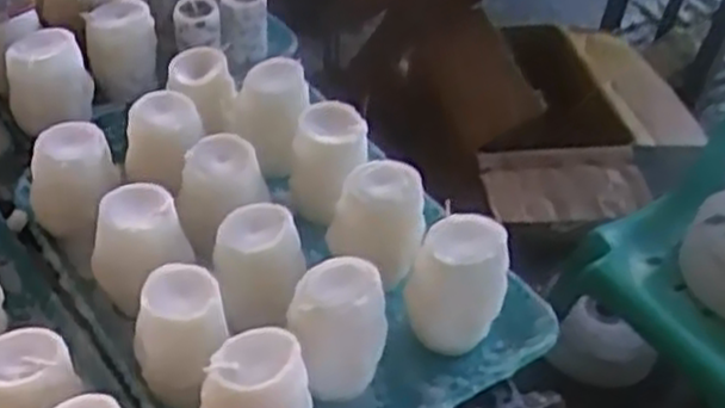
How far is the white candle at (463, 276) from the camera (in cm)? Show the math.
Endpoints: (456, 214), (456, 356)
Actual span ≈ 12.0 cm
Apparent span = 356 - 214 = 142 px
Focal length ≈ 900 px
Depth = focal length * actual span / apparent span = 900 * 12.0 / 142 = 76.1 cm
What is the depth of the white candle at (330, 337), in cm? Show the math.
Endpoints: (338, 256), (338, 401)
Actual span ≈ 11.6 cm
Apparent span = 401 - 256 = 145 px
Depth = focal length * actual span / apparent span = 900 * 11.6 / 145 = 72.0 cm
